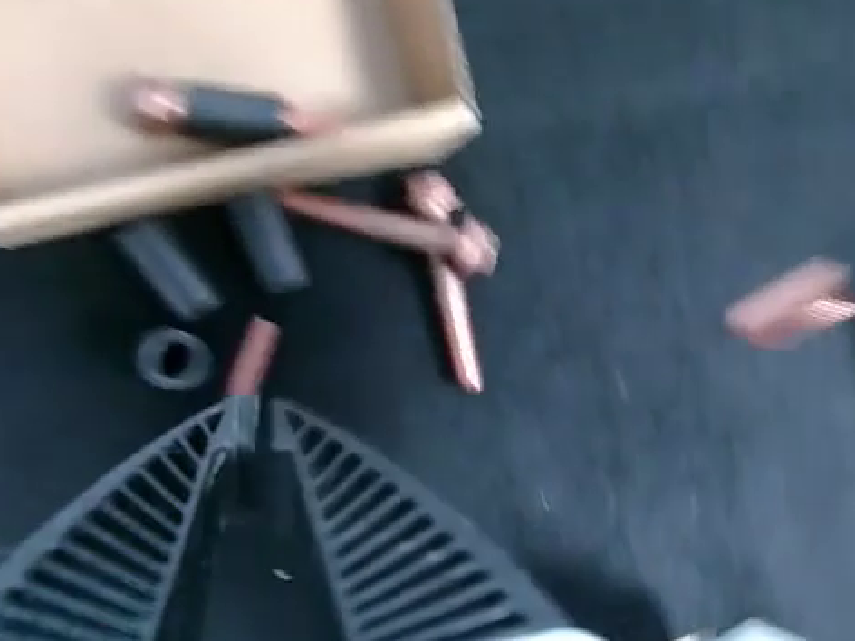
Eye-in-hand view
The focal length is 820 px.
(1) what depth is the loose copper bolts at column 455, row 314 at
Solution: About 28.5 cm.
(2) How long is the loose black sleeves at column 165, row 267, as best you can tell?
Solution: About 3.7 cm.
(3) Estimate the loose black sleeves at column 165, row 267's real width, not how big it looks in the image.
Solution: About 1.6 cm.
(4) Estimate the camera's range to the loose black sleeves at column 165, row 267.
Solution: About 26.1 cm.
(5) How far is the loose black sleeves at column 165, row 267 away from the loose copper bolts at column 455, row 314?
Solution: About 10.0 cm.
